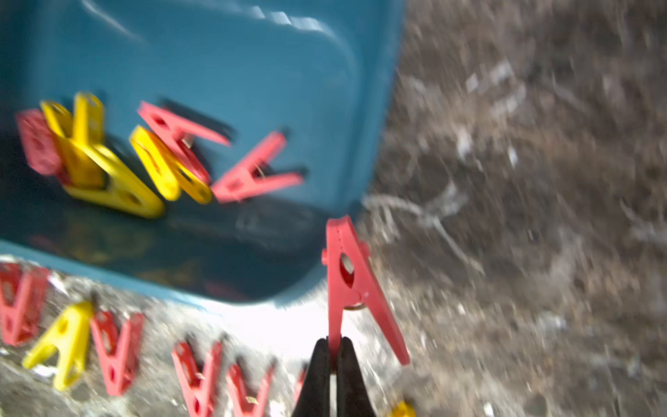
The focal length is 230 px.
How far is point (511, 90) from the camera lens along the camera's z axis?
14.5cm

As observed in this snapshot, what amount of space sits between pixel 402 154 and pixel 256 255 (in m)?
0.112

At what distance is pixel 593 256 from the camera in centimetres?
14.8

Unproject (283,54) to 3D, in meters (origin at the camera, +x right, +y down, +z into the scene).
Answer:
(-0.029, -0.095, 0.150)

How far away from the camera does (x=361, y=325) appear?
0.162m

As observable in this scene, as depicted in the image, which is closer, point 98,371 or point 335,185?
point 335,185

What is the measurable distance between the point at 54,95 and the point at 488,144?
0.969ft

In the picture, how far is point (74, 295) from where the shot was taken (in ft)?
0.580

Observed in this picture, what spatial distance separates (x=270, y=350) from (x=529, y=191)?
200mm

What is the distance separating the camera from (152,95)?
158mm

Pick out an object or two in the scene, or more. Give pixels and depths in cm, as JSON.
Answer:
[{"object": "red clothespin", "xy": [341, 242], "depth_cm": 7.6}]

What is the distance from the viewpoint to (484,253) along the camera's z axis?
153 mm

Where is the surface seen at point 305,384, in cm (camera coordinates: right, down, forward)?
(-0.7, 4.7, 6.9)

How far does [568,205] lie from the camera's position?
0.147 metres

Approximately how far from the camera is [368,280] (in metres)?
0.078

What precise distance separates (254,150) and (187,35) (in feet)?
0.272

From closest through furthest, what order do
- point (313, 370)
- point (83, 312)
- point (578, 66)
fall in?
point (313, 370) → point (578, 66) → point (83, 312)

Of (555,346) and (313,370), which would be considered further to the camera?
(555,346)
